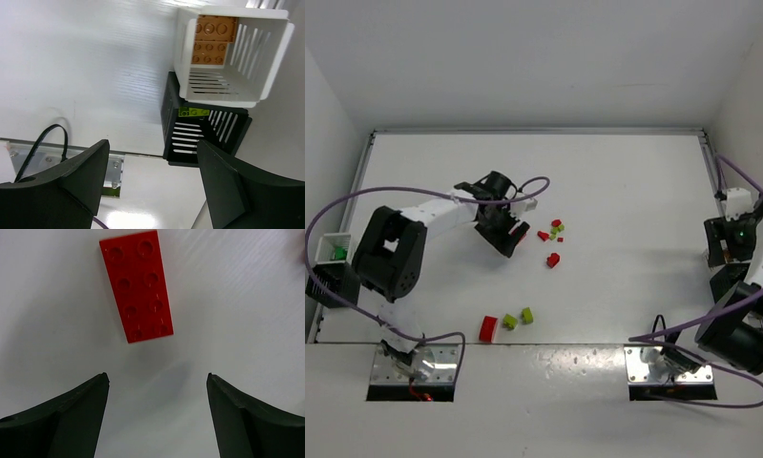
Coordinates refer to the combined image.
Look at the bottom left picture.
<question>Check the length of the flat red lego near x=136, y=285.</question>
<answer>2.5 in</answer>
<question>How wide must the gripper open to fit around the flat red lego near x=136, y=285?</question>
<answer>1.2 in</answer>
